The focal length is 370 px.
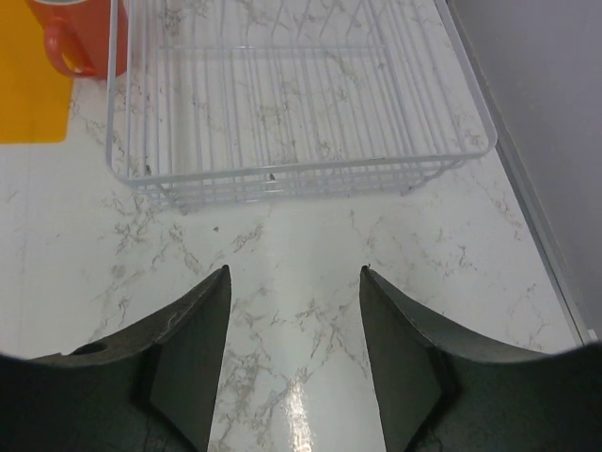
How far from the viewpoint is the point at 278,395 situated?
1.041ft

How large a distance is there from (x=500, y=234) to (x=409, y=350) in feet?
1.24

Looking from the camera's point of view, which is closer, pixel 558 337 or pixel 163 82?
pixel 558 337

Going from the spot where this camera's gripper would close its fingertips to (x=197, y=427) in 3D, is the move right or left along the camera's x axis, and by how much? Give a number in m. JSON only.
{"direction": "left", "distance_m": 0.026}

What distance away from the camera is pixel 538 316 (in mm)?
375

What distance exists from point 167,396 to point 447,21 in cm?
60.2

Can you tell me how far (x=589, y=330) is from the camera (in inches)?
15.18

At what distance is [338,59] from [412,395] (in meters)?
0.46

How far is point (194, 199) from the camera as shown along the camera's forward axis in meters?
0.37

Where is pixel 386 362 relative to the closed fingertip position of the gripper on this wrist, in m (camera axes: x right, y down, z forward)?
(0.027, 0.019, -0.042)

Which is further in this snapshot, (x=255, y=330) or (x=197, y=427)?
(x=255, y=330)

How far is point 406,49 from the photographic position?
485mm

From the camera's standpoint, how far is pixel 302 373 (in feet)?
1.07

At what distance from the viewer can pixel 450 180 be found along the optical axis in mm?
420

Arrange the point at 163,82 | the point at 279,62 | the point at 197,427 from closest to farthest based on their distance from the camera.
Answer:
the point at 197,427
the point at 163,82
the point at 279,62

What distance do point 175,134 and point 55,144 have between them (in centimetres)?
11.9

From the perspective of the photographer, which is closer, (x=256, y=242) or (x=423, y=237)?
(x=256, y=242)

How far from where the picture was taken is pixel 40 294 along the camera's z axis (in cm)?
32.0

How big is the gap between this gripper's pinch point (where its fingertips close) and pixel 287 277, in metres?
0.21

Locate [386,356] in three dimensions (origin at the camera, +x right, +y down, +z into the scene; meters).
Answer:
(0.025, 0.038, 0.106)

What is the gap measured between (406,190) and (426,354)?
0.35 m

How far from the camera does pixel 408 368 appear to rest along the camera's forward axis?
0.09 metres

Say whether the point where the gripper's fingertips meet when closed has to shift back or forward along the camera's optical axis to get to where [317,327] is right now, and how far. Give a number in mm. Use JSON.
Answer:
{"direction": "forward", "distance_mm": 193}

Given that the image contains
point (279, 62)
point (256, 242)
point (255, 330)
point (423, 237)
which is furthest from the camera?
point (279, 62)

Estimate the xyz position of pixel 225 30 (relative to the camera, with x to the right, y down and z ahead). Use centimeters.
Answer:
(-9.2, -24.3, 45.3)

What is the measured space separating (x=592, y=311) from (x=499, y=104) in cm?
28.1

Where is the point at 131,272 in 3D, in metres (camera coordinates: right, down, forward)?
(-0.155, 0.042, 0.337)
